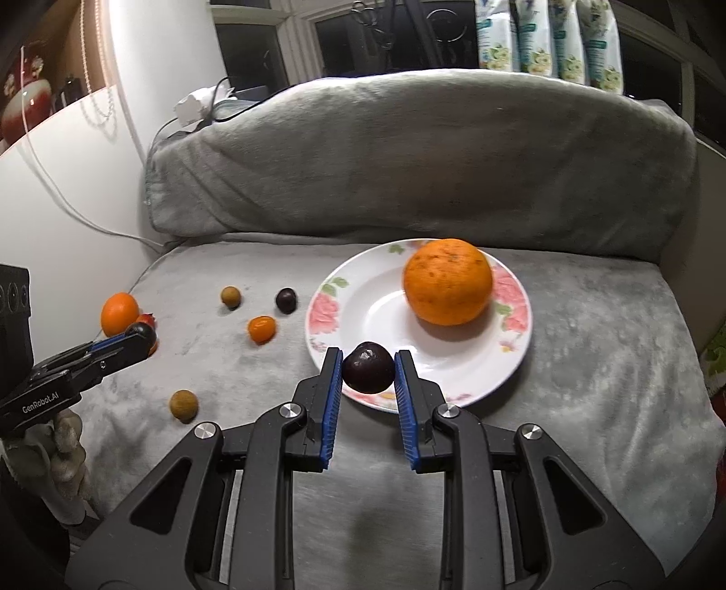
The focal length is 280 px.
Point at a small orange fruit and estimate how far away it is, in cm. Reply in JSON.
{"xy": [447, 277], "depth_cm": 19.2}
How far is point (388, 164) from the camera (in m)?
0.263
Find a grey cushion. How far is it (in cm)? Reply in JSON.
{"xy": [591, 336], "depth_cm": 18.1}
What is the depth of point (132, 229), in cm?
39.3
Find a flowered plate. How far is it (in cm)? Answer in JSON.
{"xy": [359, 304], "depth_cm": 25.3}
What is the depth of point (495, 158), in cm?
22.8
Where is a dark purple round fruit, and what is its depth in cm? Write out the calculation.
Location: (369, 369)
Edge pixels: (351, 387), (387, 352)
Apparent span = sqrt((387 - 351)**2 + (387 - 352)**2) = 50 px
Actual span ~ 2.2 cm
Distance = focal length * actual span / apparent span = 280 * 2.2 / 50 = 12.3 cm
